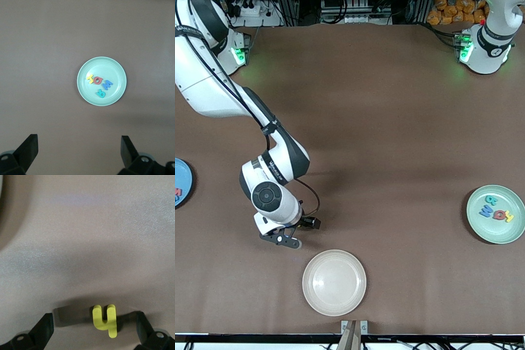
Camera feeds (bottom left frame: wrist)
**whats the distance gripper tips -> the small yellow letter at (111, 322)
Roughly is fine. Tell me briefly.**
Roughly 3 cm.

